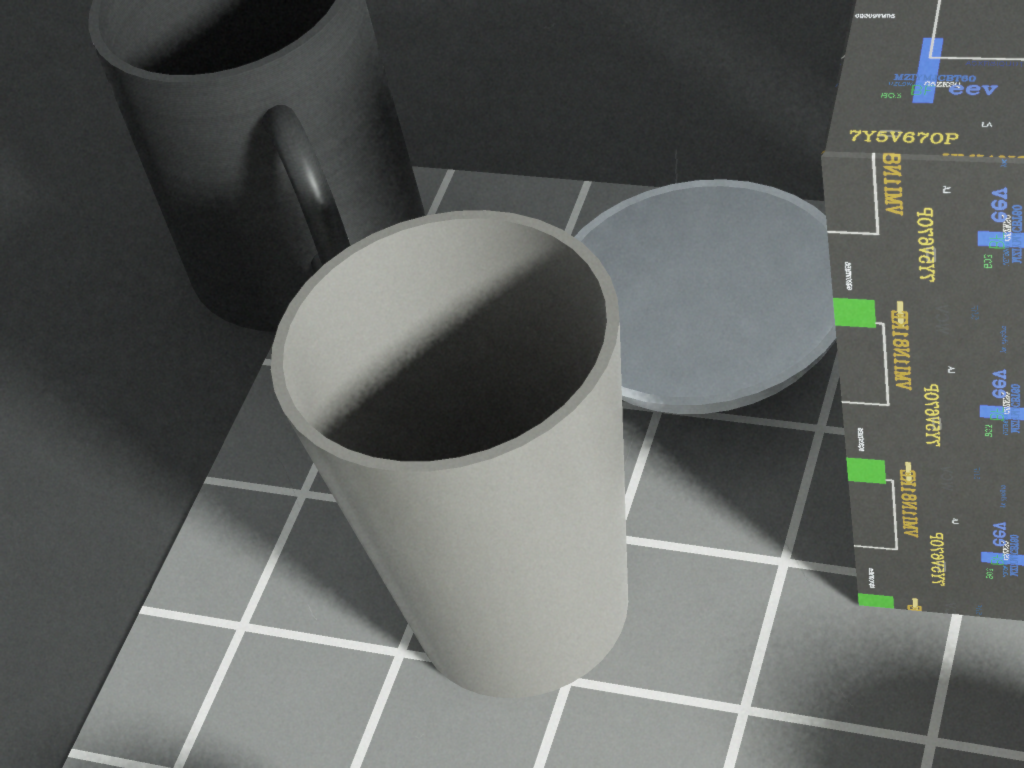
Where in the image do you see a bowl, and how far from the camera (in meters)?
(715,292), 0.643 meters

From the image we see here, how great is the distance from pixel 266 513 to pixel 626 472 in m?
0.108

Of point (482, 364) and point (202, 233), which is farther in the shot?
point (202, 233)

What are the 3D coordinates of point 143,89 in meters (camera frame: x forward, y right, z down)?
(0.603, -0.107, -0.085)

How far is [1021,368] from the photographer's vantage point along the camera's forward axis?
1.561 ft

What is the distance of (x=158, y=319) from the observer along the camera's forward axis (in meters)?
0.686

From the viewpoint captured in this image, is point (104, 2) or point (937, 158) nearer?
point (937, 158)

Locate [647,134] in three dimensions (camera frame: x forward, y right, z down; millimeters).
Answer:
(705, 46, -85)

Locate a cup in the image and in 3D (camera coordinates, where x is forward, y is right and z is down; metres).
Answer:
(460, 382), at (0.559, -0.014, 0.000)

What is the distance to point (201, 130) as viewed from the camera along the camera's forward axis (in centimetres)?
60.7

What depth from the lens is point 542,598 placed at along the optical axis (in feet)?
1.715

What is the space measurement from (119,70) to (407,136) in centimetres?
14.5

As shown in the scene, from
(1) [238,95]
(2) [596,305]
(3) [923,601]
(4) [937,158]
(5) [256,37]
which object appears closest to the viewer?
(4) [937,158]

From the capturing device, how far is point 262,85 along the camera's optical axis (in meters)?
0.597

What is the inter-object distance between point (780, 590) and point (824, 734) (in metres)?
0.047

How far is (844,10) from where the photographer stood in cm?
73.0

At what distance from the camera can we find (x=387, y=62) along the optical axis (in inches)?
29.73

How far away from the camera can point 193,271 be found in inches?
26.38

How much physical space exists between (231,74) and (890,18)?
8.17 inches
